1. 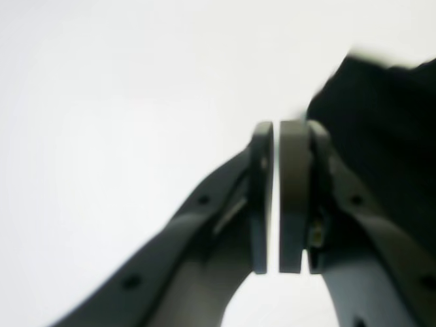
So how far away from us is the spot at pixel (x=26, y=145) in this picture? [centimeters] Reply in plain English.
Relative to the camera, the spot at pixel (x=26, y=145) sits at a depth of 21.8 cm.

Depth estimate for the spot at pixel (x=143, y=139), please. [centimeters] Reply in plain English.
The distance from the camera to the spot at pixel (x=143, y=139) is 21.6 cm.

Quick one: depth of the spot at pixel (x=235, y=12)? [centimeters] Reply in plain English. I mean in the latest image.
From where the picture was taken, the spot at pixel (x=235, y=12) is about 25.4 cm away.

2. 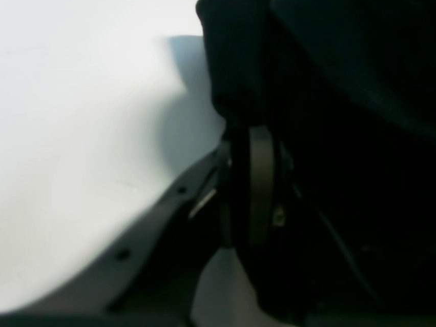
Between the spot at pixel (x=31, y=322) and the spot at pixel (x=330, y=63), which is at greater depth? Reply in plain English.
Of the spot at pixel (x=31, y=322) and the spot at pixel (x=330, y=63), the more remote from the camera is the spot at pixel (x=330, y=63).

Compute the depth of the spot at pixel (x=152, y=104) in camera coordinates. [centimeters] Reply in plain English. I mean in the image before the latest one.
From the lens, the spot at pixel (x=152, y=104) is about 22.6 cm away.

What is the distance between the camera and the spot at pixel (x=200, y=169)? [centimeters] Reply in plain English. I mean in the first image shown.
The range from the camera to the spot at pixel (x=200, y=169) is 20.6 cm.

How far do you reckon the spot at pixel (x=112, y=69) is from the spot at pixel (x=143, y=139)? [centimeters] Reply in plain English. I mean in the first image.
As the crow flies, the spot at pixel (x=112, y=69) to the spot at pixel (x=143, y=139) is 5.4 cm.

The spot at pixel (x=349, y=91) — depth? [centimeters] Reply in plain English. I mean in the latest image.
In camera coordinates, the spot at pixel (x=349, y=91) has a depth of 9.9 cm.

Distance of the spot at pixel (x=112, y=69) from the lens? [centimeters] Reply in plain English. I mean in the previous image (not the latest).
The spot at pixel (x=112, y=69) has a depth from the camera of 23.7 cm.

